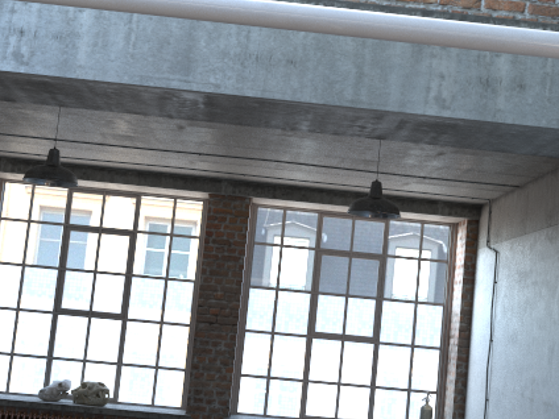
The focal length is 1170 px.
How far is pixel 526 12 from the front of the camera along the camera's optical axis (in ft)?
24.2

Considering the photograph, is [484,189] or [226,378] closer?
[484,189]

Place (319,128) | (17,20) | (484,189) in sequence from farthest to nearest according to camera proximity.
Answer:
(484,189)
(319,128)
(17,20)

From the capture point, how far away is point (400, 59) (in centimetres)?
720

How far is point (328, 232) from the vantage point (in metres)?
16.2

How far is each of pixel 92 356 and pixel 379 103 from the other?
9728mm

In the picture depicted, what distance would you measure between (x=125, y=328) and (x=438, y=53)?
968 centimetres

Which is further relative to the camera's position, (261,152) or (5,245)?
(5,245)

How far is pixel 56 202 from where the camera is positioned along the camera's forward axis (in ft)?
53.1

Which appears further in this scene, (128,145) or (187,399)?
(187,399)

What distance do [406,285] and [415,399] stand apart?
61.7 inches

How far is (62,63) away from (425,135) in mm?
2455

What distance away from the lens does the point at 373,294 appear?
16186mm

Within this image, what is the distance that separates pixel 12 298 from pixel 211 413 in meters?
3.20

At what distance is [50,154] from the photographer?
1071 cm

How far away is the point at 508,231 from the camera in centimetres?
1366

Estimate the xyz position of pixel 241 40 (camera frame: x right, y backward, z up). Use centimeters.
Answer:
(-23, -718, 104)

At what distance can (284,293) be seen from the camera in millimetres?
16162

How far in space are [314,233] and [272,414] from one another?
252 cm

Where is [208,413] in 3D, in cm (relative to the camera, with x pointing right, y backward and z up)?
(-90, -1520, -261)

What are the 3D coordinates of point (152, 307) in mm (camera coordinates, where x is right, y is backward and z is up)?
(-1728, -16087, -1333)

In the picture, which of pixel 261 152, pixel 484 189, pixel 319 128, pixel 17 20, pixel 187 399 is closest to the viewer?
pixel 17 20

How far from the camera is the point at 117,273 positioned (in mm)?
16094
